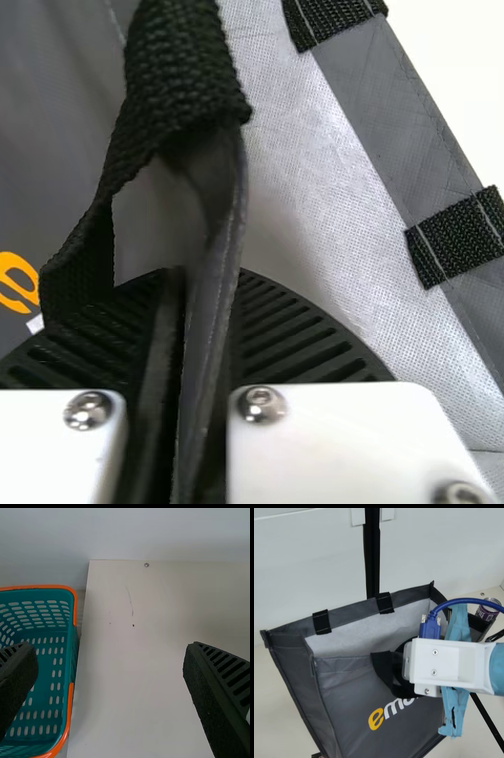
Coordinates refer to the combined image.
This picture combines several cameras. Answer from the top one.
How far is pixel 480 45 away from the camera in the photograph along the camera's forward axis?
1.242ft

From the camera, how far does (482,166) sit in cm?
40.7

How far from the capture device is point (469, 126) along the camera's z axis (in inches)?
16.01

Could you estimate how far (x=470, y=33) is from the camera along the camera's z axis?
38.1 centimetres

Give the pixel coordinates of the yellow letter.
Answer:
(11, 281)

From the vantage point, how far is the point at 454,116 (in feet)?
1.357

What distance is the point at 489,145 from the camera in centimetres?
39.7

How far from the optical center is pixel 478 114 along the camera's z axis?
15.64 inches

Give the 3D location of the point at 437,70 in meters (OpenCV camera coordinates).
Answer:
(0.182, -0.179, 0.413)

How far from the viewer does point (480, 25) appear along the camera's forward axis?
14.71 inches
